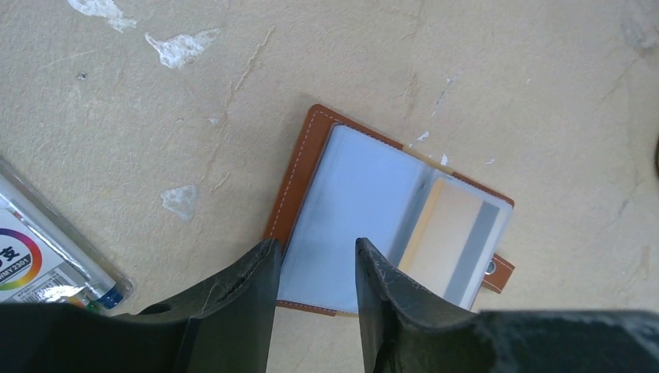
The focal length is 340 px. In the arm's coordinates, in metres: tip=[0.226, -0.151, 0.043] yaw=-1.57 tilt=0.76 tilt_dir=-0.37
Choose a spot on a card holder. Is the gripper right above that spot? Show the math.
Card holder: pixel (357, 190)
Where the gripper would land: (303, 232)
Error right in the picture ≈ 0.029 m
Error up in the picture ≈ 0.021 m
Picture right, in the arm's axes = (cos(yaw), sin(yaw)) = (cos(-1.57), sin(-1.57)) = (0.001, -1.000)
Picture up, in the arm's axes = (-sin(yaw), cos(yaw)) = (1.000, 0.001)
Move = error right × picture right + error up × picture up = 0.029 × (0.001, -1.000) + 0.021 × (1.000, 0.001) = (0.021, -0.029) m
Goal = tip + move = (0.226, -0.151) + (0.021, -0.029) = (0.247, -0.180) m
Length of the move = √(0.021² + (-0.029)²) = 0.036 m
Lined up (within 0.02 m)? 0.036 ≥ 0.02, so no
